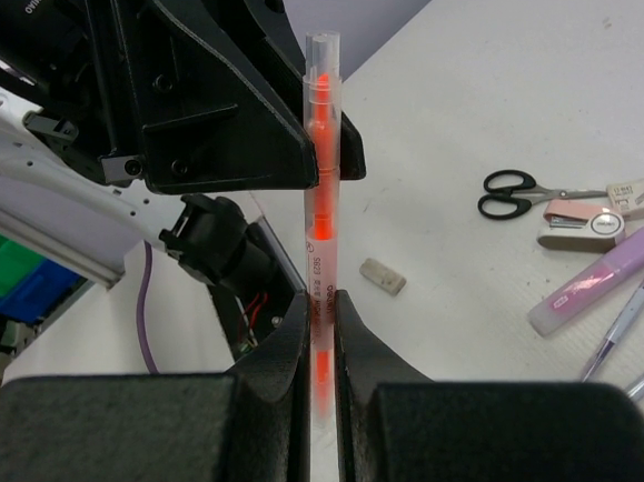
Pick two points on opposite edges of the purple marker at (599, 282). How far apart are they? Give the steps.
Actual size ≈ 2.4 cm
Opposite edges: (588, 267), (607, 293)
Apparent size = √((607 - 588)² + (293 - 267)²) = 32 px
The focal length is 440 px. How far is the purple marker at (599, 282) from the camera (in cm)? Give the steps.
Depth = focal length × actual size / apparent size = 440 × 2.4 / 32 = 33.0 cm
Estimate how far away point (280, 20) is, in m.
0.15
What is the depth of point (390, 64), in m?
0.68
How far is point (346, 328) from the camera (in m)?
0.11
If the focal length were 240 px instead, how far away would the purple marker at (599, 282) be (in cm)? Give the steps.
Depth = focal length × actual size / apparent size = 240 × 2.4 / 32 = 18.0 cm
